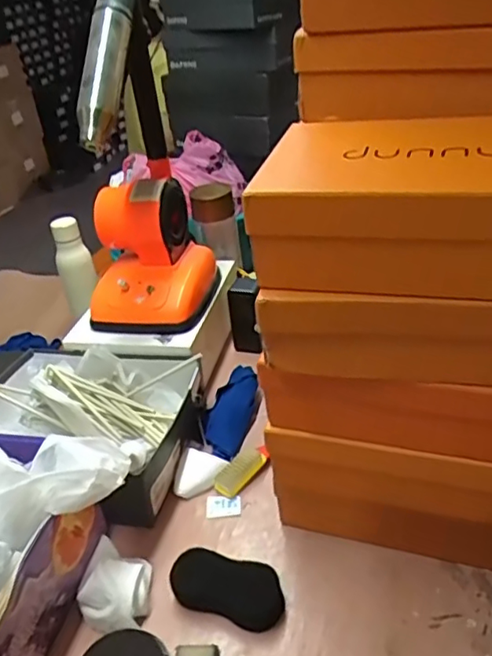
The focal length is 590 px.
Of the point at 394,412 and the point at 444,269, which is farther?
the point at 394,412

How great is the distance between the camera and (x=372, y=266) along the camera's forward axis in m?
0.49

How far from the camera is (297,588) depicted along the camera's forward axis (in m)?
0.68

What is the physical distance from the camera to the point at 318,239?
1.606ft

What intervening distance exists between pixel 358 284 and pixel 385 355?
0.240 ft

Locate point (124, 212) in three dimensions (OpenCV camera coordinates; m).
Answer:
(-0.191, -0.181, 0.936)

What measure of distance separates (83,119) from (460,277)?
1.746ft

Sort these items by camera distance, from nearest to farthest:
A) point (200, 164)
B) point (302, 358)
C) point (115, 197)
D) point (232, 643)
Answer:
point (302, 358), point (232, 643), point (115, 197), point (200, 164)

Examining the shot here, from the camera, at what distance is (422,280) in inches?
19.28

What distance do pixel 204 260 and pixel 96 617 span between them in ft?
1.95

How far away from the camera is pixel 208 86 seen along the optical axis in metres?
1.31

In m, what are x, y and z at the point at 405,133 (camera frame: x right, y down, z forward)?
(0.162, -0.198, 0.609)

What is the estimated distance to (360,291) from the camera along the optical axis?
1.684 feet

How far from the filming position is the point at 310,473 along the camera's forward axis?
0.67 meters

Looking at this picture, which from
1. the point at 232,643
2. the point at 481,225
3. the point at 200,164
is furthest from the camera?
the point at 200,164

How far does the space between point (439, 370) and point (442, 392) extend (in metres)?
0.03

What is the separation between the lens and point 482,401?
1.753 ft

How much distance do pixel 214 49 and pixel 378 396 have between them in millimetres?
984

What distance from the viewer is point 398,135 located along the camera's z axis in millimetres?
611

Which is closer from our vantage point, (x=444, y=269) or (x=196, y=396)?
(x=444, y=269)

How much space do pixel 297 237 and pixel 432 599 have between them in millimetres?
433

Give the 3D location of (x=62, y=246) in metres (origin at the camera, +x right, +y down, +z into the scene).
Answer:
(-0.329, -0.146, 1.065)

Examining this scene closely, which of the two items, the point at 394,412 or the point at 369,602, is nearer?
the point at 394,412
